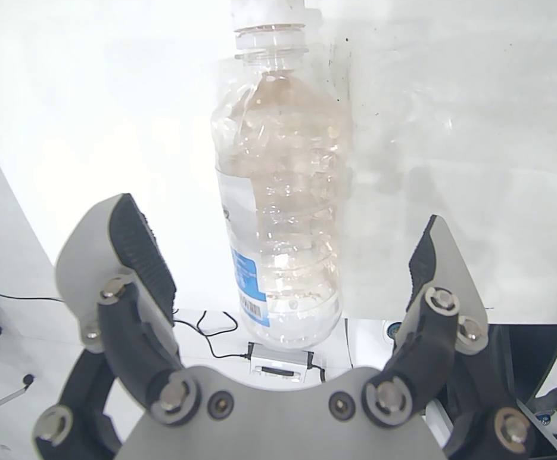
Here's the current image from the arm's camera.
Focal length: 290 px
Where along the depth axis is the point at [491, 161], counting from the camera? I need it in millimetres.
158 millimetres

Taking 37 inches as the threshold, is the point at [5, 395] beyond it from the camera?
Yes

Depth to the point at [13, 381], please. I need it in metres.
1.736 metres

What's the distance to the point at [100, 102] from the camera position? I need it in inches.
6.6 inches

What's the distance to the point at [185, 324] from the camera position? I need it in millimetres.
1251 millimetres

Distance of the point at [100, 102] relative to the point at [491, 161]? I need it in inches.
9.4 inches

